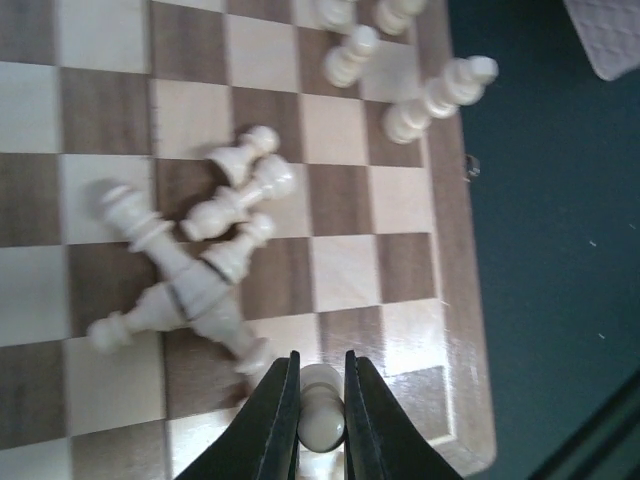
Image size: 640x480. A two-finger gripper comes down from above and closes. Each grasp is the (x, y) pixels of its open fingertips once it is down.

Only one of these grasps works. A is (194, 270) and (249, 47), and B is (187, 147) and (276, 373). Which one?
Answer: B

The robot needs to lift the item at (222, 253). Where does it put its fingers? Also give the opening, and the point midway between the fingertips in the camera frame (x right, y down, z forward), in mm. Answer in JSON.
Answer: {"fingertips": [[176, 350], [233, 110]], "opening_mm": 90, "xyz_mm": [-42, -7, 142]}

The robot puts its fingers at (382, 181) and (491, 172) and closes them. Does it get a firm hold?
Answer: No

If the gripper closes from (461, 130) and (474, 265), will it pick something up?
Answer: No

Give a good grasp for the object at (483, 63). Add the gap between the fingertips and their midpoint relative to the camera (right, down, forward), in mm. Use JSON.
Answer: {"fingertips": [[369, 106], [479, 107]], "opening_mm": 55, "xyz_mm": [44, -55, 159]}

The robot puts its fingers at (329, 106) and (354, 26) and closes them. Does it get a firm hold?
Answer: Yes

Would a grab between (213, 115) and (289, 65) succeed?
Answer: No

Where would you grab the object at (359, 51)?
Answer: [[323, 124], [339, 2]]

